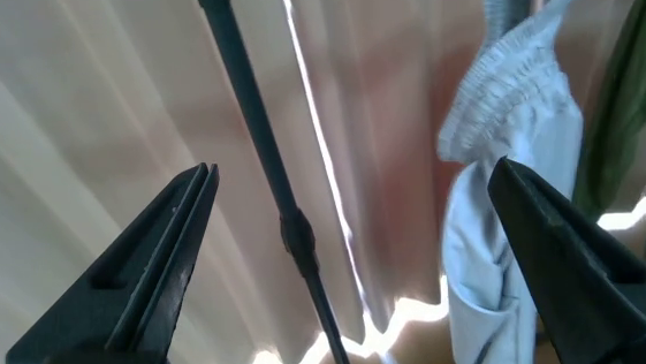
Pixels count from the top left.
What margin of depth does the point at 296,127 have over the point at 92,82 in cm? Answer: 14.0
Next, the distance between the point at 317,5 and the point at 296,127. Report lengths in cm. Answer: 19.2
Seen from the camera, which is farther off, the point at 20,326 or the point at 317,5? Answer: point at 20,326
Camera-to-point at 175,159 range in cm? Answer: 59.5
Please give distance of the point at 20,326 from the point at 13,324. Report lengths in cm. Answer: 1.4
From the camera, how far is the point at 237,340 in cm? Answer: 90.6
Tell me if the point at 13,324 is beyond 30 centimetres from the camera. Return a boolean. Answer: True
